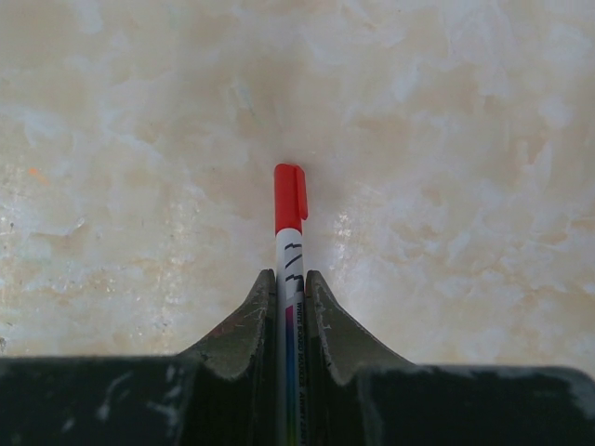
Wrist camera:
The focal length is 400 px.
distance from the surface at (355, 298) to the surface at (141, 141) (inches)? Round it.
5 inches
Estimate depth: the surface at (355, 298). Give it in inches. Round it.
8 inches
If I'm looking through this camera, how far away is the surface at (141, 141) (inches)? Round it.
8 inches
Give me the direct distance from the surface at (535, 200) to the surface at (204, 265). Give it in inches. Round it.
7 inches
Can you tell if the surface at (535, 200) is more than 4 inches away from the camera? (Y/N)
Y
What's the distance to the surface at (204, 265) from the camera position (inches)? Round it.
8 inches
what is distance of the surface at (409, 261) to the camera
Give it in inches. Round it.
8 inches
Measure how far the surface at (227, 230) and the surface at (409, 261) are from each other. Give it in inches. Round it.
4 inches
